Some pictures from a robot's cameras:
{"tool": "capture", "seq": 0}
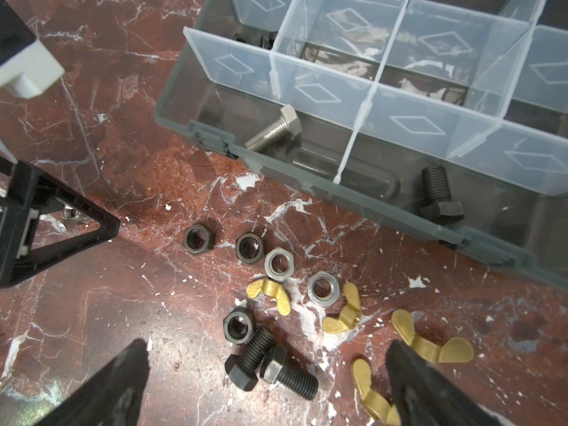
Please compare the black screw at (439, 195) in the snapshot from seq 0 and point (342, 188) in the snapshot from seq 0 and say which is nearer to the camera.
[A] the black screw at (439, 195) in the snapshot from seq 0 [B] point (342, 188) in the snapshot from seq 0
B

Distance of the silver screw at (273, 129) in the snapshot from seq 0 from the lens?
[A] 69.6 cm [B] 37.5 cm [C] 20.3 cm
C

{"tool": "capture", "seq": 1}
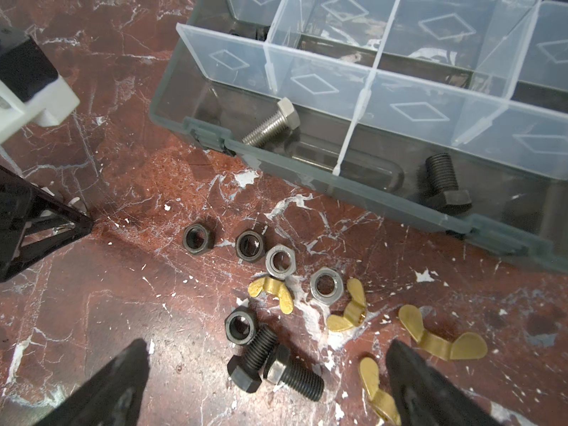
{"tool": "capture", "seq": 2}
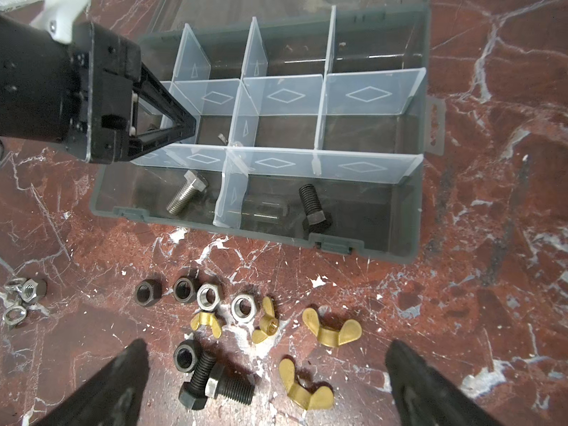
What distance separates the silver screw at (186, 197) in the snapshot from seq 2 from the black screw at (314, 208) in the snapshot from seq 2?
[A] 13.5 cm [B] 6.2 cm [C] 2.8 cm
A

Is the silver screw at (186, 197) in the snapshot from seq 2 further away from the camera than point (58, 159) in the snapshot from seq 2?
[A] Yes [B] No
B

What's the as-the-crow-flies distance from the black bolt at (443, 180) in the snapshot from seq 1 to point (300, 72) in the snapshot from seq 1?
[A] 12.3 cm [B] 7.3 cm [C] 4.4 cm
A

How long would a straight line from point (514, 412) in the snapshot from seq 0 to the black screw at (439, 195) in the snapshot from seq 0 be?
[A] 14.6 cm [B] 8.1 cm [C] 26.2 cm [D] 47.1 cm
A

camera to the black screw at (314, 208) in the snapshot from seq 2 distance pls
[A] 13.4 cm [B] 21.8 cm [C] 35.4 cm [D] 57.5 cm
B

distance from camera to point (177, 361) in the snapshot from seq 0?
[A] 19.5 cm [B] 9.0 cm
A

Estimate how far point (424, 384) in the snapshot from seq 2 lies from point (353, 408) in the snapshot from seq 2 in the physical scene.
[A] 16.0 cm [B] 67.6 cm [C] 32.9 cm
A

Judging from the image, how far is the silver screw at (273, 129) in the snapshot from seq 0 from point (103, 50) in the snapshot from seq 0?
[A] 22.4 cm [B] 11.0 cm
A

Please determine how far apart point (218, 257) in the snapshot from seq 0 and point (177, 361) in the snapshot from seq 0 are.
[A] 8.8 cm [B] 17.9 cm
A

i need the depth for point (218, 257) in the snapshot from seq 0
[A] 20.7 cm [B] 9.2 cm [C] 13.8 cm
A

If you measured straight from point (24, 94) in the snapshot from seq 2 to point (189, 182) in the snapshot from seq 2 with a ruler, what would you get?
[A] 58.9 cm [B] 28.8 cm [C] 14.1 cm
C

